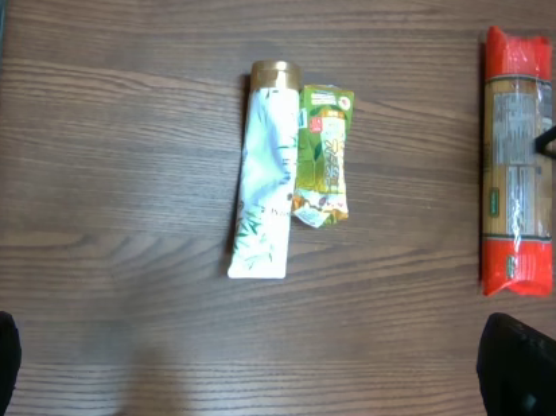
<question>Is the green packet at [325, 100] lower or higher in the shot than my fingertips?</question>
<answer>higher</answer>
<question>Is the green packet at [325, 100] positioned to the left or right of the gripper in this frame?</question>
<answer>right</answer>
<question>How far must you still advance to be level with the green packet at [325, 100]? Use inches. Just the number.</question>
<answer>13.9</answer>
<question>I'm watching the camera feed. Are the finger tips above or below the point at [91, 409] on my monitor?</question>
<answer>above</answer>
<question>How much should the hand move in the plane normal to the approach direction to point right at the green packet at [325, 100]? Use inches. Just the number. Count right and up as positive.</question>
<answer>[3.2, -1.8]</answer>
